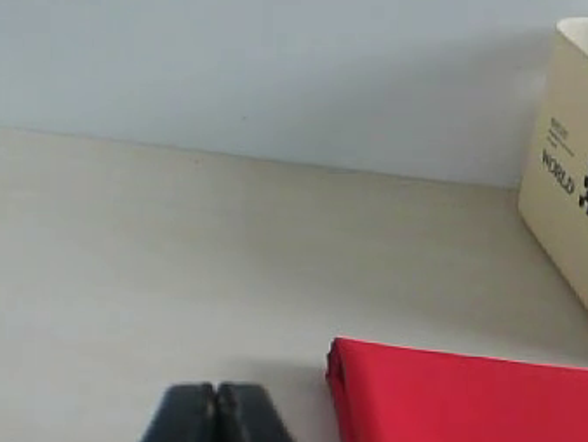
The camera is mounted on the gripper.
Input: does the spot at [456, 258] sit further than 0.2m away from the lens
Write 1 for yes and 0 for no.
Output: 1
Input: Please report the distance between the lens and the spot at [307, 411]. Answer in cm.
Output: 40.1
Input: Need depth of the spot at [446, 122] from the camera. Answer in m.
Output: 0.650
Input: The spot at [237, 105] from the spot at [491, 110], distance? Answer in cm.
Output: 18.6
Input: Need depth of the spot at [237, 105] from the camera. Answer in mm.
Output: 639
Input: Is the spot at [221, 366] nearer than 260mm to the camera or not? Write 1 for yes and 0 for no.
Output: 0
